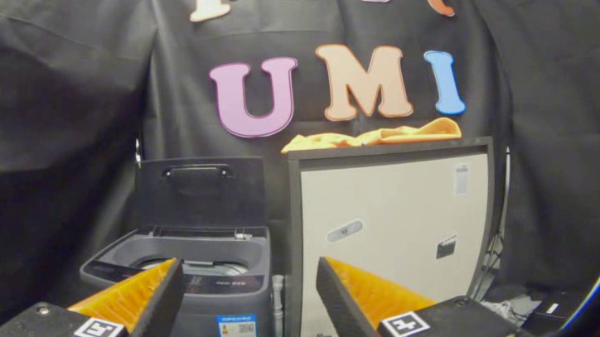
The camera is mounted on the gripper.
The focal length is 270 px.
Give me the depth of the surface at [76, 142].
19.1 in

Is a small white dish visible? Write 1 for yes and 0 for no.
0

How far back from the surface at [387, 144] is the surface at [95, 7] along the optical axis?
3.8 in

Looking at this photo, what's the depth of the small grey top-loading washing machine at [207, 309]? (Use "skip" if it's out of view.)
14.2 in

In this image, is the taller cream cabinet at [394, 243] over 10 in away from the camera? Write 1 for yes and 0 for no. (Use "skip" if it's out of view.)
1

